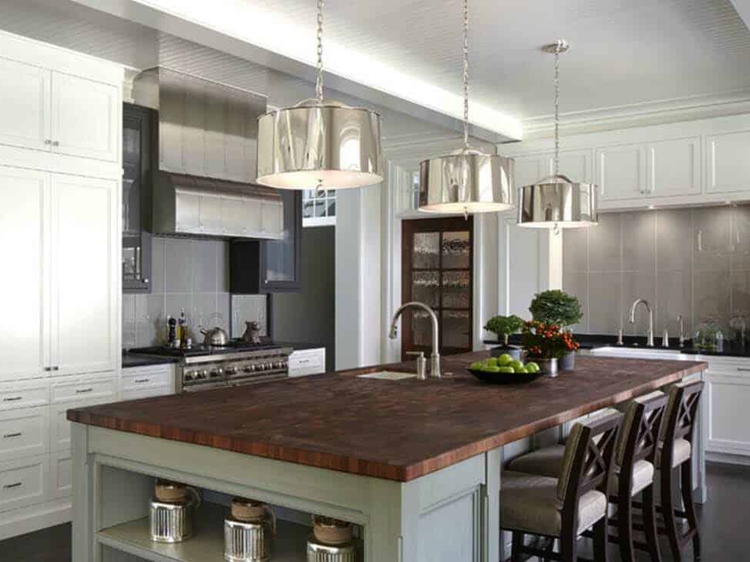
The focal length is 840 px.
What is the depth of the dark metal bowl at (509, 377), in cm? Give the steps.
Opposite edges: (468, 371), (541, 374)
True span ≈ 35.3 cm
Span in pixels = √((541 − 468)² + (374 − 371)²) = 73 px
Distance = focal length × true span ÷ span in pixels = 840 × 35.3 ÷ 73 = 406.2 cm
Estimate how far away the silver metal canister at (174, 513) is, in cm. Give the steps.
Opposite edges: (171, 483), (171, 544)
True span ≈ 22.6 cm
Span in pixels = 544 − 483 = 61 px
Distance = focal length × true span ÷ span in pixels = 840 × 22.6 ÷ 61 = 311.2 cm
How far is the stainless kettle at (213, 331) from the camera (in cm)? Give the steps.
Opposite edges: (216, 311), (216, 347)
True span ≈ 27.7 cm
Span in pixels = 347 − 311 = 36 px
Distance = focal length × true span ÷ span in pixels = 840 × 27.7 ÷ 36 = 646.3 cm
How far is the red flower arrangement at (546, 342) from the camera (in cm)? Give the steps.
Opposite edges: (521, 342), (578, 343)
True span ≈ 31.3 cm
Span in pixels = √((578 − 521)² + (343 − 342)²) = 57 px
Distance = focal length × true span ÷ span in pixels = 840 × 31.3 ÷ 57 = 461.3 cm
